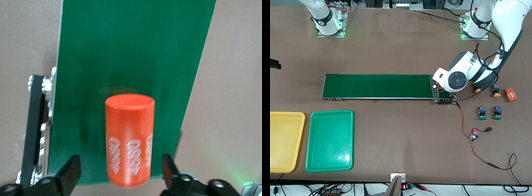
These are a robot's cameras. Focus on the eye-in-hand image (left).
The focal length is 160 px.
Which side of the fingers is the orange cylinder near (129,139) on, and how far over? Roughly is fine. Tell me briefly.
Estimate: 8 mm right.
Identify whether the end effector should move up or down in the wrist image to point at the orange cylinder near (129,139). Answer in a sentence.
Camera frame says up.
